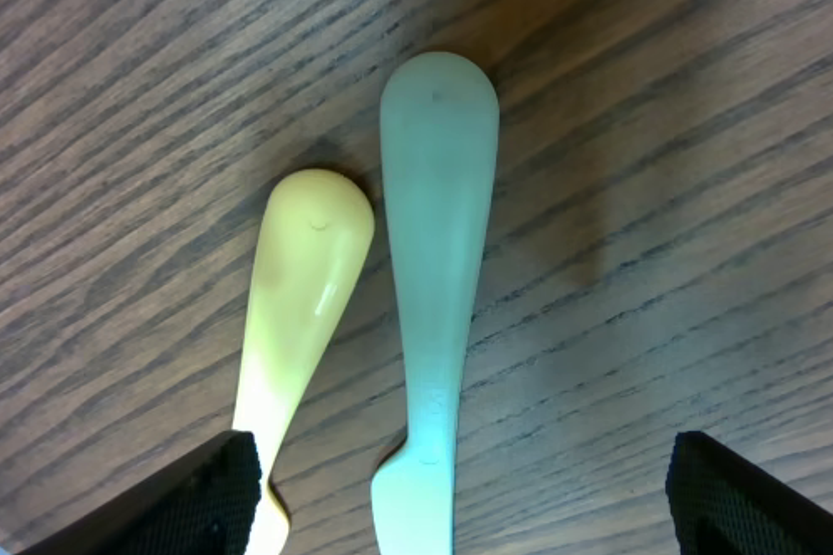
distance from fingertips to the knife at 438,98, in centimetres? Return JSON. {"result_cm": 6.5}
Could you tell me how far to the left or right the yellow plastic utensil at 315,233 is from the fingers, in centimetres? Return JSON. Count left as positive. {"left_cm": 2.8}
What distance along the pointing axis separates the jaws from the yellow plastic utensil at 315,233, in centimetres? Return JSON. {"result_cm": 3.0}
Quick one: in the hand's frame, is the yellow plastic utensil at 315,233 up or down from the tool line, and how far, in centimetres? Return JSON. Count up as positive. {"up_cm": 3.1}
